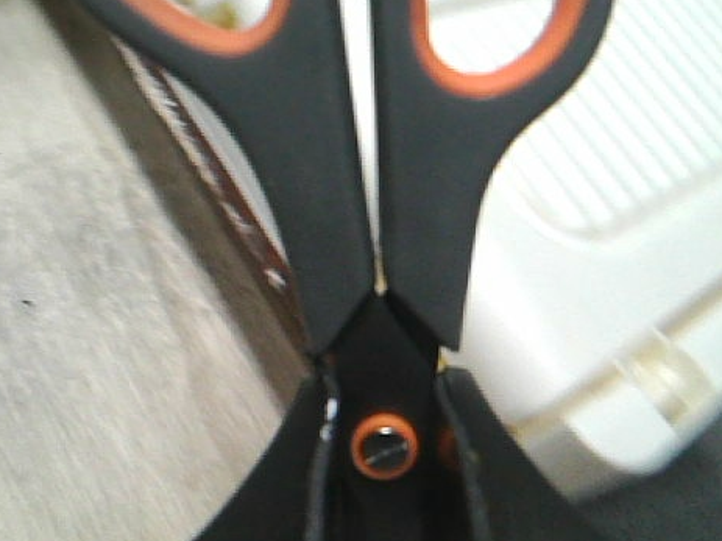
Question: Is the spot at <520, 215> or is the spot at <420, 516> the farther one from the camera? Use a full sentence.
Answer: In terms of distance to the camera, between the spot at <520, 215> and the spot at <420, 516> the larger belongs to the spot at <520, 215>.

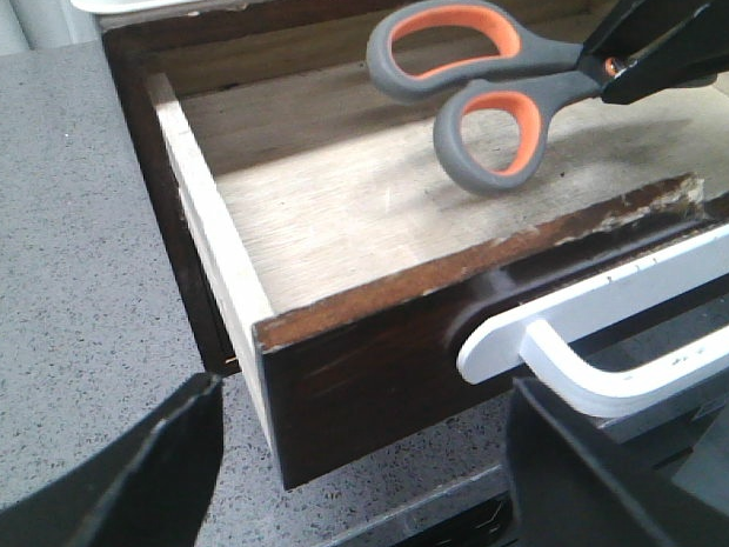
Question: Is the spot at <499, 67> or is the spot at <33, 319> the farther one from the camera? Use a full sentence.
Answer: In terms of distance to the camera, between the spot at <499, 67> and the spot at <33, 319> the larger belongs to the spot at <33, 319>.

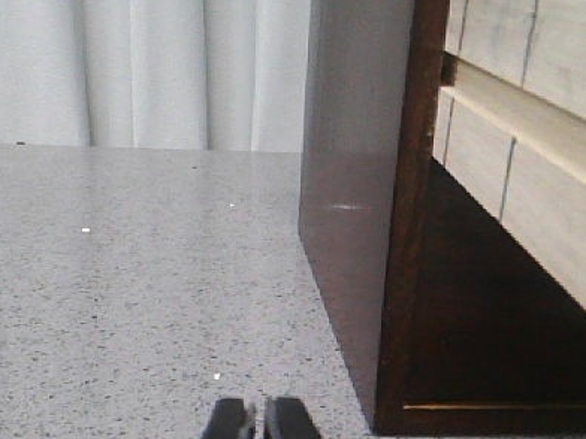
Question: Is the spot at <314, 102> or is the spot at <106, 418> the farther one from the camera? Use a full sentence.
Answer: In terms of distance to the camera, between the spot at <314, 102> and the spot at <106, 418> the larger belongs to the spot at <314, 102>.

